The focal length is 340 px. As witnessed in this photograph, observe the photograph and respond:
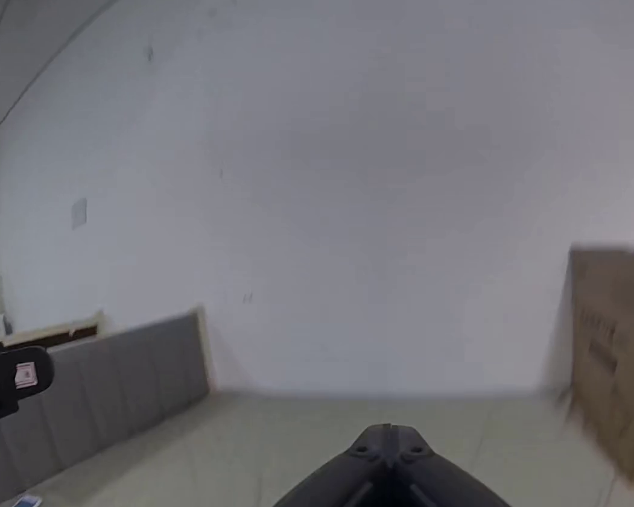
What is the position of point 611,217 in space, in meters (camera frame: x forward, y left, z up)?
(0.873, -0.991, 0.150)

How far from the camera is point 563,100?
929 mm

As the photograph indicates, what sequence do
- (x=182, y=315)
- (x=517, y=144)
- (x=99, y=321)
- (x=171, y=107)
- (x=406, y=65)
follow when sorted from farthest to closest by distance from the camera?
(x=99, y=321) → (x=171, y=107) → (x=182, y=315) → (x=406, y=65) → (x=517, y=144)

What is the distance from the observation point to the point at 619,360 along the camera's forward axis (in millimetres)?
543

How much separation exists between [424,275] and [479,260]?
20.0cm

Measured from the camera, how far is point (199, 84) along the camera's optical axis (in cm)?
156.3

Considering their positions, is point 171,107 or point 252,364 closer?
point 252,364

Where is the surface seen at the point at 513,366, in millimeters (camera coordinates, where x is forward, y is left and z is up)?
(1019, -681, -396)

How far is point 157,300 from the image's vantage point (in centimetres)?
167.9

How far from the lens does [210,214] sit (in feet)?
4.992

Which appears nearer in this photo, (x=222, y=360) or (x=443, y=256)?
(x=443, y=256)

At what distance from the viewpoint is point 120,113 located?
1828 millimetres

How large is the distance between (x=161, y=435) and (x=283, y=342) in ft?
1.987

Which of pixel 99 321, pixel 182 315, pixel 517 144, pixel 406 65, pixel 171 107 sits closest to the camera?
pixel 517 144

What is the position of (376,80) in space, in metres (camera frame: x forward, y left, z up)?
(1.208, -0.200, 0.669)

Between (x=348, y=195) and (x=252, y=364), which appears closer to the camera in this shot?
(x=348, y=195)

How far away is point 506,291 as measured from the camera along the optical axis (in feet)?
3.397

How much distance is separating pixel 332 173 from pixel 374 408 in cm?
86.9

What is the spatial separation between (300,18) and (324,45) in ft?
0.727

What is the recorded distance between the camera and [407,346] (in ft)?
3.855

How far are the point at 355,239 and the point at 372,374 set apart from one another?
0.515m

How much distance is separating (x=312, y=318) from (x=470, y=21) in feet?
4.363

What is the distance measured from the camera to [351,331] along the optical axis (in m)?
1.261
